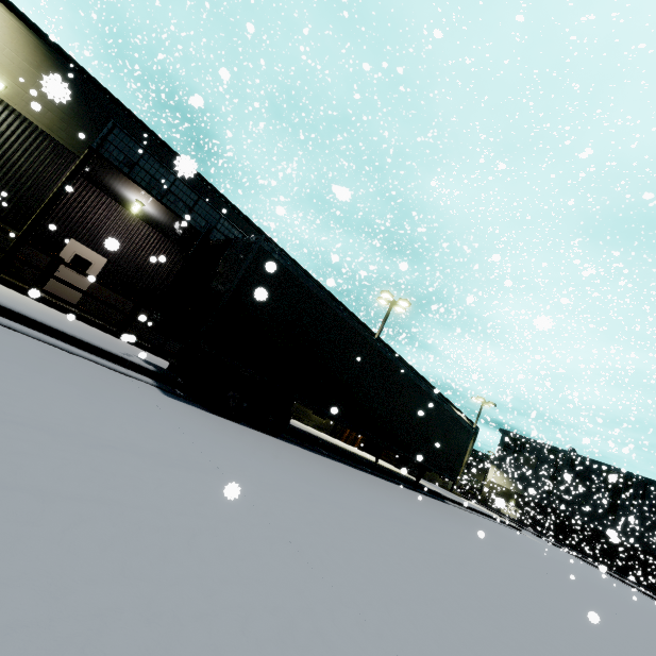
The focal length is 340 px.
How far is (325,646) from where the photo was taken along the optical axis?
1611 millimetres

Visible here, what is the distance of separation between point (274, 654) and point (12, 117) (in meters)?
16.6

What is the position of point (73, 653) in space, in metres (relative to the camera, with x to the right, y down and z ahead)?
(-0.76, 0.97, 1.00)

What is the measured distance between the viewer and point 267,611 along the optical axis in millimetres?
1647

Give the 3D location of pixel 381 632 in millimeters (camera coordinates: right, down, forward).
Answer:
(313, 1791, 1981)

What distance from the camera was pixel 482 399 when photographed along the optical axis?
3465cm

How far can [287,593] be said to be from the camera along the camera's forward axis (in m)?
1.90

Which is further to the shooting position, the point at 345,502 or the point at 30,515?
the point at 345,502

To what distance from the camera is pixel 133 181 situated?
480 inches

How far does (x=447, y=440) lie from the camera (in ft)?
50.7

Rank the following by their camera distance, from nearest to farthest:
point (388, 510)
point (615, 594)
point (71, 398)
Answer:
point (71, 398) < point (388, 510) < point (615, 594)

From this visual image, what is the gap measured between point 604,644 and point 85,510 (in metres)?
6.36

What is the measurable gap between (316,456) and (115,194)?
13.5 metres

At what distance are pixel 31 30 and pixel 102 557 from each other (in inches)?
680

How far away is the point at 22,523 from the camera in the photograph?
1438 millimetres

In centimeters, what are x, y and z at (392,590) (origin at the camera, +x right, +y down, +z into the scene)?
(51, 207, 265)

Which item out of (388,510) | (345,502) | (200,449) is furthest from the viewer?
(388,510)

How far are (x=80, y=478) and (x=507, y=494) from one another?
80.3m

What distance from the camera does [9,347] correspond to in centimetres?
424

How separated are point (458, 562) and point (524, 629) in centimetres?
160

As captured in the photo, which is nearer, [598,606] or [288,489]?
[288,489]

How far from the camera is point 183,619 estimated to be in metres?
1.35

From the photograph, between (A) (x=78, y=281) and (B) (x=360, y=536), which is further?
(A) (x=78, y=281)
